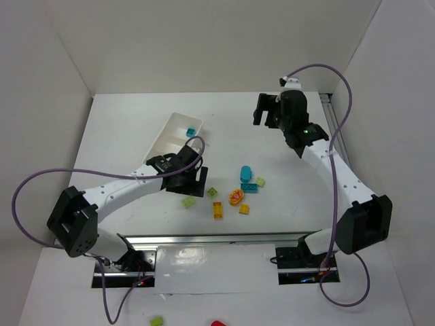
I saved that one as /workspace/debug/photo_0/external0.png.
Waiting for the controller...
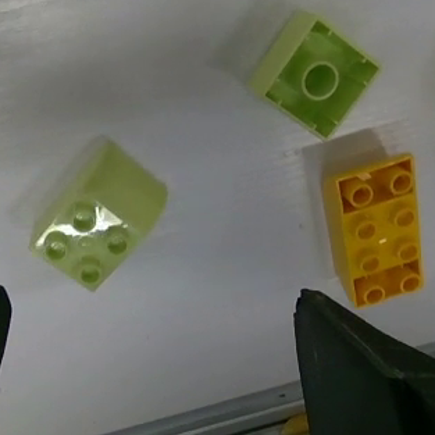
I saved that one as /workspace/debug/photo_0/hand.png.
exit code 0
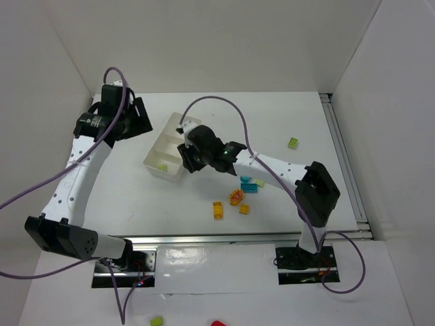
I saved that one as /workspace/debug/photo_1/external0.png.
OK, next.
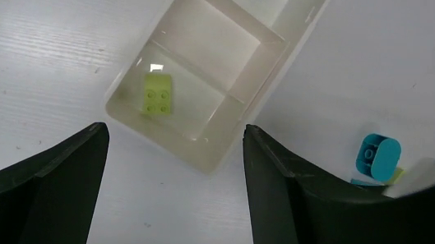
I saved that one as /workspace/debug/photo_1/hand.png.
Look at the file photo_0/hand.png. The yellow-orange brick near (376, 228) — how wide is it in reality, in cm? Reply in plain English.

Close to 3.5 cm.

